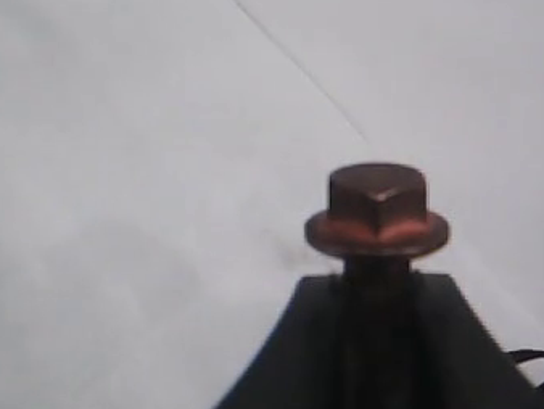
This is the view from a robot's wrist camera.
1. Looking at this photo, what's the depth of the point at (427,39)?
It's about 65.7 centimeters away.
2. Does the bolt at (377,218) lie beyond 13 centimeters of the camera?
No
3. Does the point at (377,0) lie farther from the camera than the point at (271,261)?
Yes
